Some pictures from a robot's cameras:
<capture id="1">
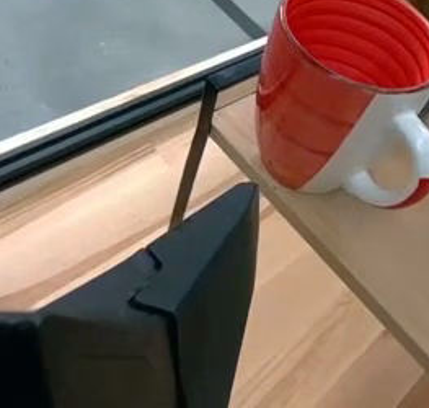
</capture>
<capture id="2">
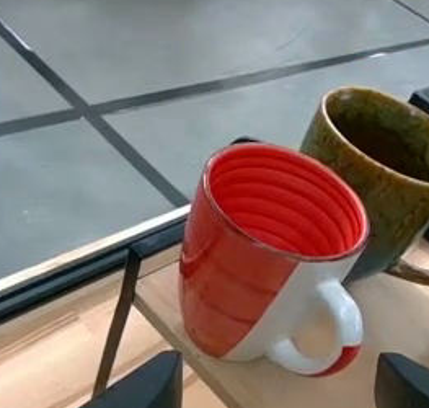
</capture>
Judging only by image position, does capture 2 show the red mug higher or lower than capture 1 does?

lower

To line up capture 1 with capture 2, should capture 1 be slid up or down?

down

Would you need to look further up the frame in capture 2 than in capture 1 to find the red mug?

no

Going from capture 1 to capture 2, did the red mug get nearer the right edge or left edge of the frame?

left edge

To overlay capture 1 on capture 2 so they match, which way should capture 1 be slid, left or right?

left

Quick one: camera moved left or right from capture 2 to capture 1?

left

